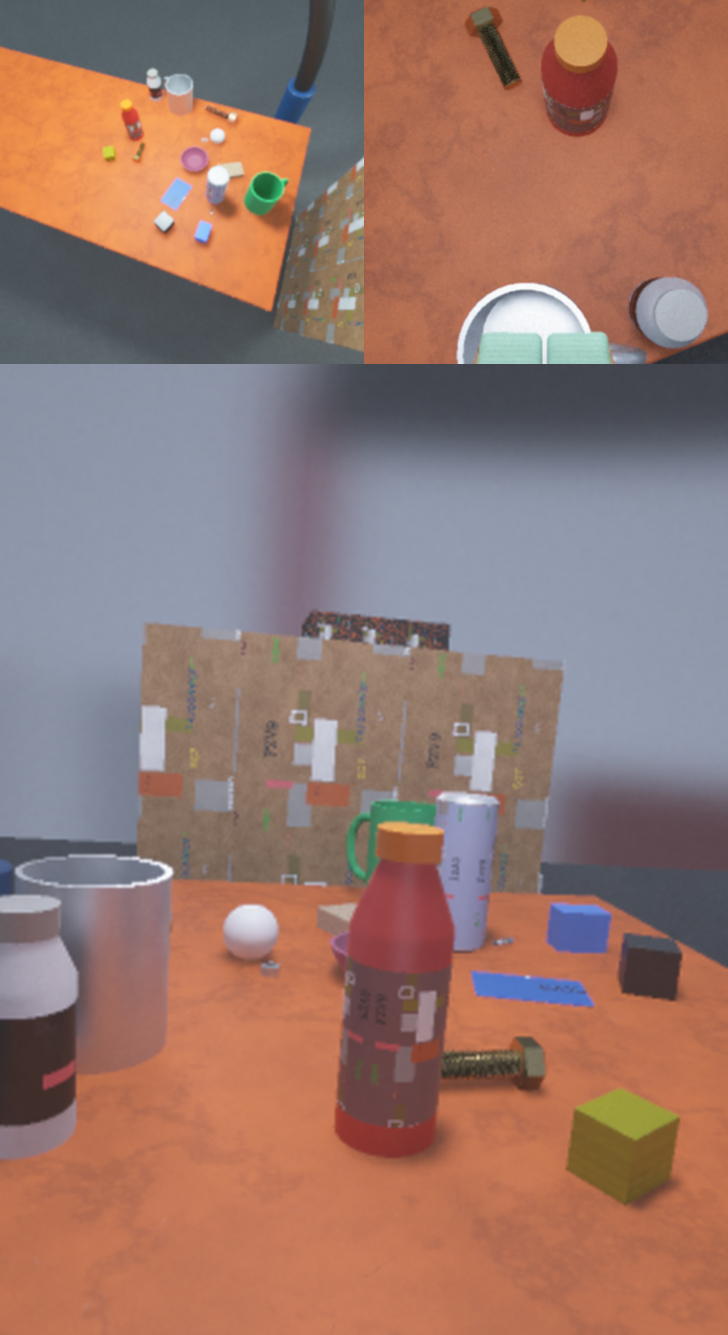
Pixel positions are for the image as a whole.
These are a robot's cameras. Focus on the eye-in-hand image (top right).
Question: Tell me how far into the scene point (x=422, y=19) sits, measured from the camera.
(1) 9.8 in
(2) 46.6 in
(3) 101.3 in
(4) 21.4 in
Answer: (4) 21.4 in

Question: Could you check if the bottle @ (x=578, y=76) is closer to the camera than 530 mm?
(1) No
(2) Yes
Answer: (2) Yes

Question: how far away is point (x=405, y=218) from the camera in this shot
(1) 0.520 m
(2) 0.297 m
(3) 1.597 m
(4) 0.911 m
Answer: (1) 0.520 m

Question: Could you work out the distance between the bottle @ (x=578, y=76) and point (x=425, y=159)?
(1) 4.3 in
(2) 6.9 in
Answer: (2) 6.9 in

